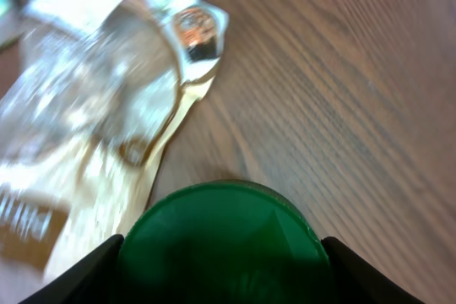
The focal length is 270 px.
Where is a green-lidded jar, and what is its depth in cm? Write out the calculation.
Pixel: (221, 246)
Endpoints: (124, 241), (319, 242)
Apparent size = sqrt((319 - 124)^2 + (242 - 241)^2) = 195 px
True size: about 5.6 cm
Distance from the camera = focal length * true size / apparent size = 270 * 5.6 / 195 = 7.8 cm
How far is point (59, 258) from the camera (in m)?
0.187
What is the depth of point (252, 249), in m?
0.077
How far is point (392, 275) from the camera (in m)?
0.211
